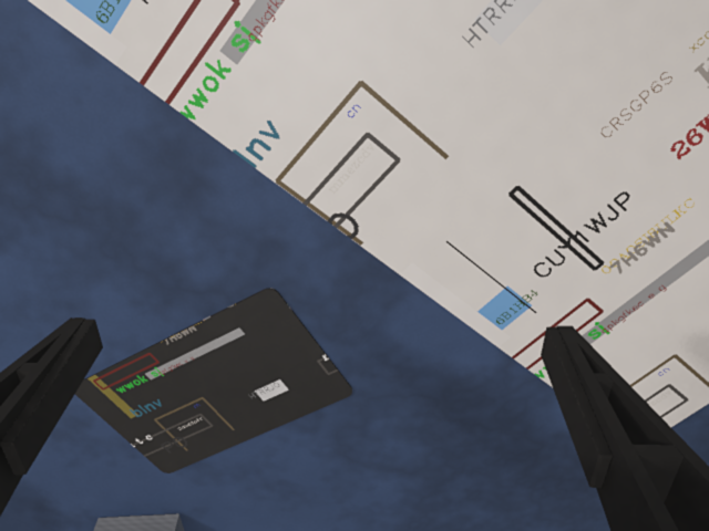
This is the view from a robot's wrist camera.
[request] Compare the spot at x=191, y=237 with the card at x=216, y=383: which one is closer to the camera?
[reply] spot at x=191, y=237
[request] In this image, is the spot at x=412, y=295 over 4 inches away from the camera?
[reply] yes
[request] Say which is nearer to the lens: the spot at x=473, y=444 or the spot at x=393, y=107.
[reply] spot at x=393, y=107
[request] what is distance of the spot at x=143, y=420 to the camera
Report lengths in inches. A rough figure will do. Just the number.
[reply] 9
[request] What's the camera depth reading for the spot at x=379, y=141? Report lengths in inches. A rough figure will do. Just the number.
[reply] 6
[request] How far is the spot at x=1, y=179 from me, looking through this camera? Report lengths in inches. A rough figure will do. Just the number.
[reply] 7
